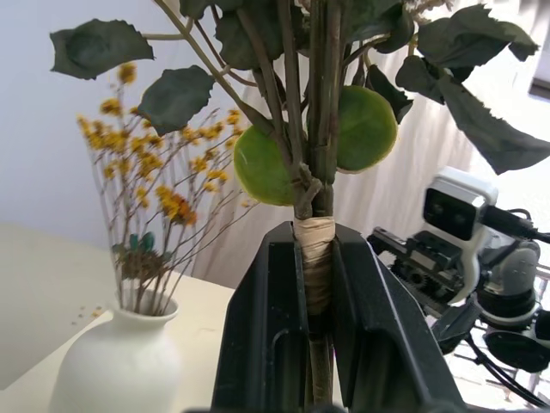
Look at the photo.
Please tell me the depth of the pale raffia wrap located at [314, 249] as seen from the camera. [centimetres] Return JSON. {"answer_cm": 8.3}
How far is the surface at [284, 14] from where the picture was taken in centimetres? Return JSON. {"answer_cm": 8.3}
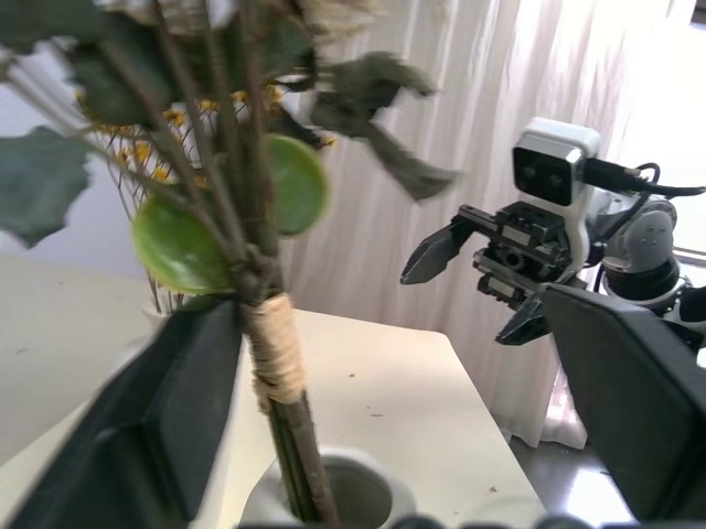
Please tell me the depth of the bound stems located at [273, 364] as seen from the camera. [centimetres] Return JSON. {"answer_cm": 10.6}
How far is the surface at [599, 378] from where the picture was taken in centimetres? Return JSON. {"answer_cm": 7.9}
